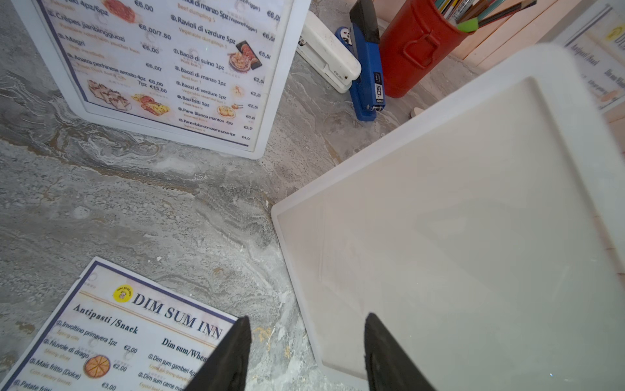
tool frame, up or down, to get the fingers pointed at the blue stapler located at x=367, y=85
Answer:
Up.
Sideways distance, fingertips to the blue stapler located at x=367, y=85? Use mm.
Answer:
84 millimeters right.
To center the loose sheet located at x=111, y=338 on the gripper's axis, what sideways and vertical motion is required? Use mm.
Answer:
153 millimeters left, 80 millimeters down.
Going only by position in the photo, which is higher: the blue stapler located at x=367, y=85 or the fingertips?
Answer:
The blue stapler located at x=367, y=85.
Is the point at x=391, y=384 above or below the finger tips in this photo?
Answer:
Below.
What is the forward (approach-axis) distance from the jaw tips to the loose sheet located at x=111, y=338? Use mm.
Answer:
45 millimeters.
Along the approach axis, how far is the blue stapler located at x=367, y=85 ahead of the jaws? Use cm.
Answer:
27.4 centimeters.
